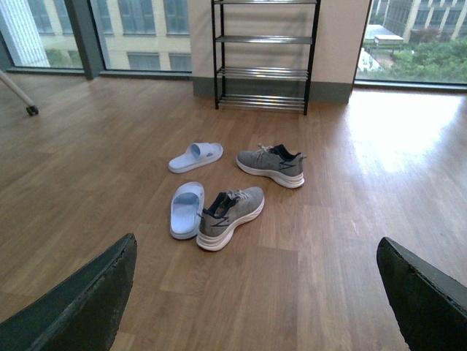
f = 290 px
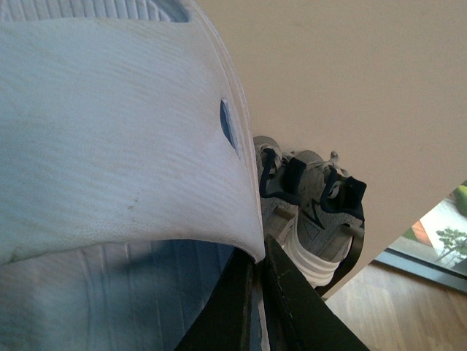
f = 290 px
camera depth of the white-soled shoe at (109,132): 2.5 inches
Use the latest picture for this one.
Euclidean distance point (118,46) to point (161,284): 3.4 inches
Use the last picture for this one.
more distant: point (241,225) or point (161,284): point (161,284)
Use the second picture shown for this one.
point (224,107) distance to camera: 3.7 inches
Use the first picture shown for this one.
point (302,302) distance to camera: 24.7 inches
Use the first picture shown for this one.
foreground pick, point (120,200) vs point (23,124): point (120,200)
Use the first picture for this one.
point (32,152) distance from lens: 47.2 inches
